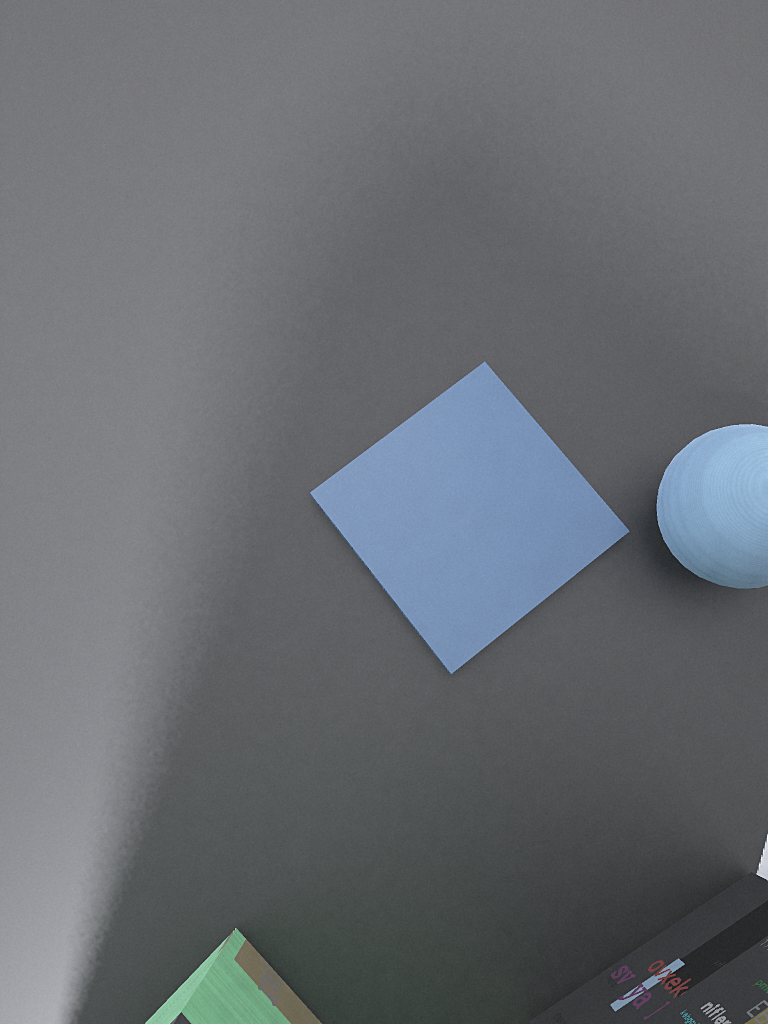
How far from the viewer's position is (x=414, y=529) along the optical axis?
20.1cm

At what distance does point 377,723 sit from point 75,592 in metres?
0.08

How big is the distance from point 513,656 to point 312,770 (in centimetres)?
5.3

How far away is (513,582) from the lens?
0.20 m

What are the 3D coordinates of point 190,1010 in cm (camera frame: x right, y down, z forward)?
(-3.2, 8.2, 14.1)

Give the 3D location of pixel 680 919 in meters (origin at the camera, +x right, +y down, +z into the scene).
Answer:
(0.065, 0.090, 0.187)

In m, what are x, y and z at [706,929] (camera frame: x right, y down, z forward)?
(0.066, 0.086, 0.175)

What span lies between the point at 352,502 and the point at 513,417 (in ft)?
0.14

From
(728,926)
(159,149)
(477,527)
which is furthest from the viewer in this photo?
(159,149)

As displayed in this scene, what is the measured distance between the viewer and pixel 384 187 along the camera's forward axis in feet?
0.74

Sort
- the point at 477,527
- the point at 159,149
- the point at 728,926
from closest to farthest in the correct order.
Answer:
the point at 728,926 < the point at 477,527 < the point at 159,149

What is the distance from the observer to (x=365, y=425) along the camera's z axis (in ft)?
0.69

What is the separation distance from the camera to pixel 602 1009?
0.554 feet

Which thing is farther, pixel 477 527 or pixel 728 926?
pixel 477 527

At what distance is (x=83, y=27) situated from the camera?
236 mm

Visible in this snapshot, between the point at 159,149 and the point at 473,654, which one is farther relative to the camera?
the point at 159,149

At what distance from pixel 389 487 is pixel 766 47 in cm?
16.1

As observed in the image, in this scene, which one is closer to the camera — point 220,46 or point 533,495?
point 533,495

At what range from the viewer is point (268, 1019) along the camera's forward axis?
0.16m

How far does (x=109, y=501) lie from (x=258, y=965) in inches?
4.32

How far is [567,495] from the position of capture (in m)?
0.20

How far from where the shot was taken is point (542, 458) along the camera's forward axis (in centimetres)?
20.5

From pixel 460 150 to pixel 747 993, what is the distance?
200 millimetres
